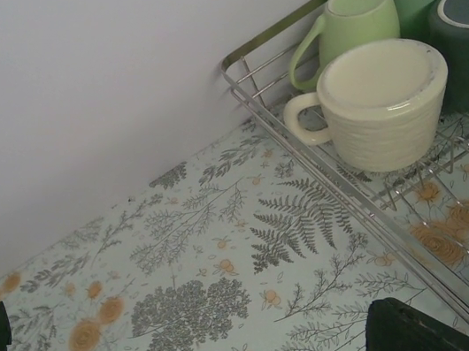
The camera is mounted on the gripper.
Operator: For someone facing the lens head-on, which arm, right or left, could reach the cup without crossing their body?
Robot: left
Operator: Sideways bump of the cup with the gripper: trailing edge is right or left, camera view?
Robot: left
